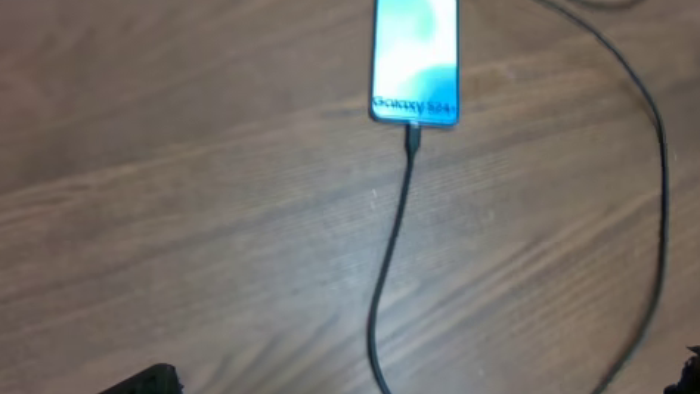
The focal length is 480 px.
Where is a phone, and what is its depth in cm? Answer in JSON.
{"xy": [412, 96], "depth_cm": 40.6}
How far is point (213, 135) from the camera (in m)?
0.38
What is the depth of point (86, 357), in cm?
32.0
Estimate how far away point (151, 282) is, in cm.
33.9
